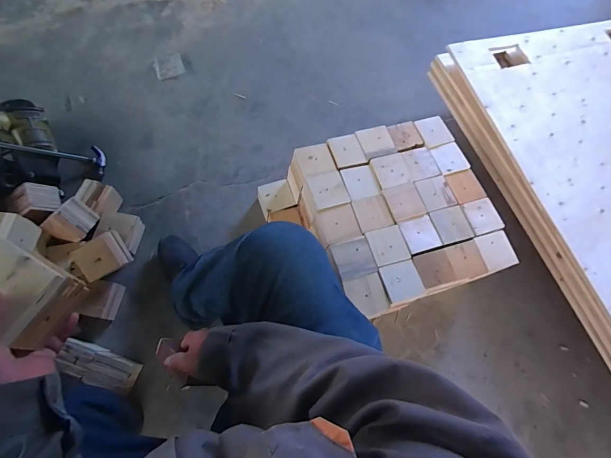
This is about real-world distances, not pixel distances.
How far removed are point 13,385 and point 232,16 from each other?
148.8 centimetres

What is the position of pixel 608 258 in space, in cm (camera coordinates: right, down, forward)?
(84.8, 8.3, 97.1)

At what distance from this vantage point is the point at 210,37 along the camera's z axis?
134.0 centimetres

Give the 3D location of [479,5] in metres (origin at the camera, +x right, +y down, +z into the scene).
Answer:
(0.750, -0.967, 1.492)

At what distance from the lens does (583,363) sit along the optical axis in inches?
41.22

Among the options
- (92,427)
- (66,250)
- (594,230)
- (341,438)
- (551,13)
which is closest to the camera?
(341,438)

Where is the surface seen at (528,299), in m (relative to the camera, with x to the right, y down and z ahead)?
(0.705, 0.224, 1.093)

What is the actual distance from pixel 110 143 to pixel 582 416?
1.687m

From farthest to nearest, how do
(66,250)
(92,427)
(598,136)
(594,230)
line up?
1. (598,136)
2. (594,230)
3. (66,250)
4. (92,427)

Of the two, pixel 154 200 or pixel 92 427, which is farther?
pixel 154 200

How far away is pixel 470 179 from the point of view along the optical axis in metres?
0.950

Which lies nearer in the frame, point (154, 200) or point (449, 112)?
point (154, 200)

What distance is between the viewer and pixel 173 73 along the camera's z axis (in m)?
1.254

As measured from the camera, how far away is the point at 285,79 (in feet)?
4.296

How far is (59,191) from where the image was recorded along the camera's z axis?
968mm

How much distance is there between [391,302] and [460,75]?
0.843 meters

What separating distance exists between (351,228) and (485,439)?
590mm

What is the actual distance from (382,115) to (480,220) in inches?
22.50

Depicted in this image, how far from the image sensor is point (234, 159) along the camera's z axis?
1137mm

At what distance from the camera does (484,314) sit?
1.075 m

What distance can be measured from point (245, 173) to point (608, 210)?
1116 millimetres

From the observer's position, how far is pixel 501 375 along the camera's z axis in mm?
1013

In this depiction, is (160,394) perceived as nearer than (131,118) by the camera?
Yes
